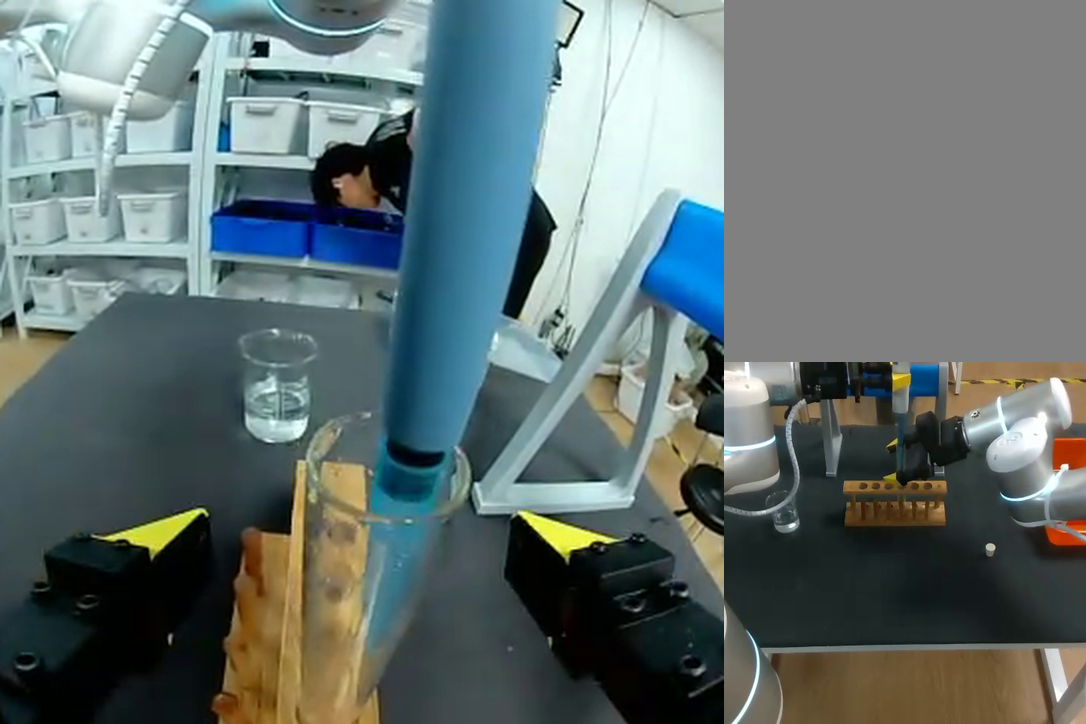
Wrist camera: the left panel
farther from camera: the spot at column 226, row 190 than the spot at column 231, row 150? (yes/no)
yes
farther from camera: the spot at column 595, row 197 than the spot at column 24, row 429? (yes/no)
yes
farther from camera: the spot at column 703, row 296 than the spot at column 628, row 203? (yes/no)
no
